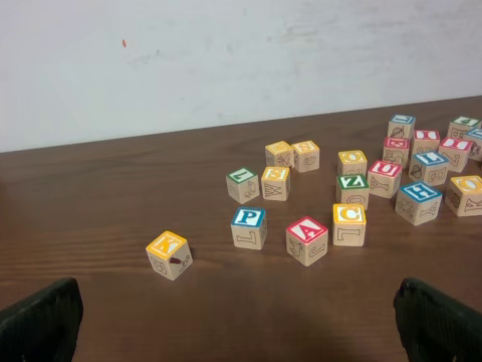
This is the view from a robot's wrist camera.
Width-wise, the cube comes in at 43 mm.
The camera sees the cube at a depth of 303 mm.
